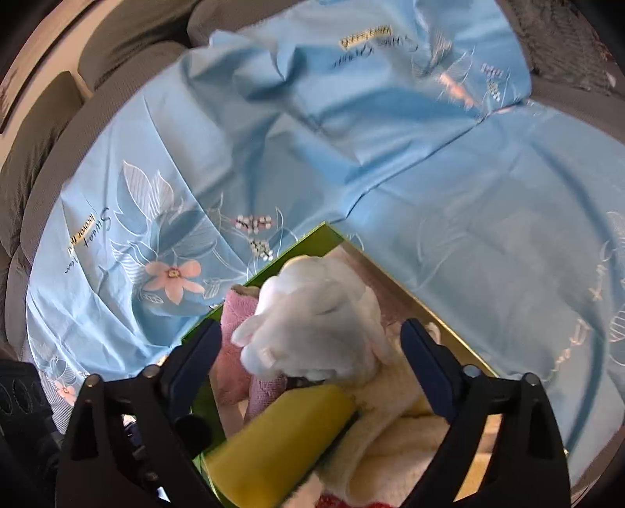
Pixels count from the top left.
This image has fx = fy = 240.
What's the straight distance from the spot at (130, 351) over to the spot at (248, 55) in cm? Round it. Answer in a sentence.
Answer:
The Euclidean distance from the spot at (130, 351) to the spot at (248, 55) measures 54 cm.
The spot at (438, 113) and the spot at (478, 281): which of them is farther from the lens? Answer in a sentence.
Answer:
Given the spot at (438, 113) and the spot at (478, 281), the farther one from the lens is the spot at (438, 113).
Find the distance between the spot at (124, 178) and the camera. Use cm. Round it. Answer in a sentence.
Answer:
The range from the camera to the spot at (124, 178) is 23 cm.
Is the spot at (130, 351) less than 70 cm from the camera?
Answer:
Yes.
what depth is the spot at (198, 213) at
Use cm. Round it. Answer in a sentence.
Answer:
The distance between the camera and the spot at (198, 213) comes out to 26 cm.
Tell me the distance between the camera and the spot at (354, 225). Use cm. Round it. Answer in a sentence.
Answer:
In this image, the depth of the spot at (354, 225) is roughly 33 cm.
